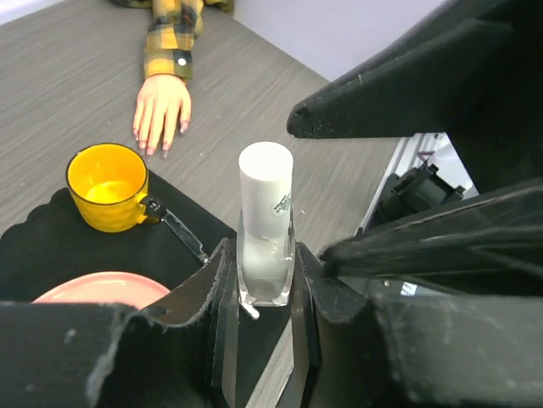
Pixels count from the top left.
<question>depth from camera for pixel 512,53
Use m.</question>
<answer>around 0.101 m</answer>
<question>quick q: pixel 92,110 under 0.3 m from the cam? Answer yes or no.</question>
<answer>no</answer>
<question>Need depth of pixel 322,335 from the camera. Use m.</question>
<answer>around 0.061 m</answer>
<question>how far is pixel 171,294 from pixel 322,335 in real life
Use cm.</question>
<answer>around 4.5 cm</answer>
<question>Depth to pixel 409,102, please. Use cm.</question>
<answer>around 11.1 cm</answer>
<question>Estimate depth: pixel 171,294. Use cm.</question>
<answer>around 8.8 cm</answer>
